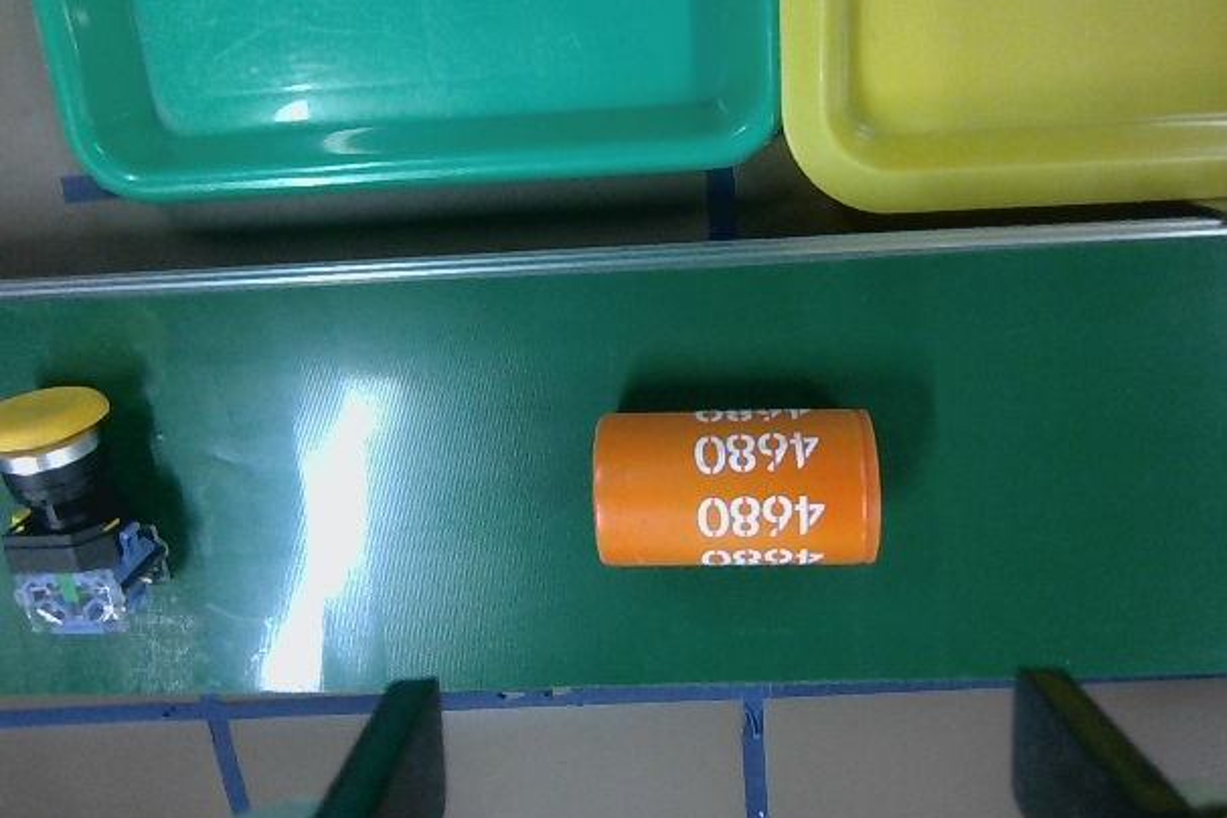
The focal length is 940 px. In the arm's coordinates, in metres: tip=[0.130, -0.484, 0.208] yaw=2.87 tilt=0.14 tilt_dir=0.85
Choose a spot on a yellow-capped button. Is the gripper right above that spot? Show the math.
Yellow-capped button: at (47, 418)
Going straight down, the gripper lands at: (718, 466)
Error right in the picture ≈ -0.203 m
Error up in the picture ≈ 0.013 m
Picture right, in the arm's axes = (cos(yaw), sin(yaw)) = (cos(2.87), sin(2.87)) = (-0.963, 0.268)
Picture up, in the arm's axes = (-sin(yaw), cos(yaw)) = (-0.268, -0.963)
Move = error right * picture right + error up * picture up = -0.203 * (-0.963, 0.268) + 0.013 * (-0.268, -0.963) = (0.192, -0.067) m
Target = tip + move = (0.130, -0.484) + (0.192, -0.067) = (0.322, -0.551) m
Length of the move = sqrt(0.192^2 + (-0.067)^2) = 0.203 m
Lined up (within 0.02 m)? 0.203 >= 0.02, so no
